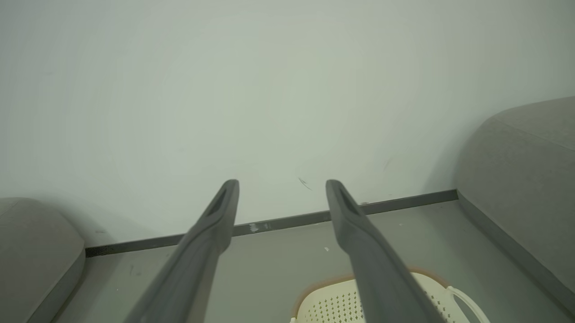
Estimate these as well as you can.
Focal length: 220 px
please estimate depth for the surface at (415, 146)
62 cm.
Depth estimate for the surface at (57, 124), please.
55 cm.
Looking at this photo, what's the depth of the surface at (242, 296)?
57 cm.
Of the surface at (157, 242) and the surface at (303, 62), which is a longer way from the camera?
The surface at (157, 242).
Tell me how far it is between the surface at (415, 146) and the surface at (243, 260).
61 cm.
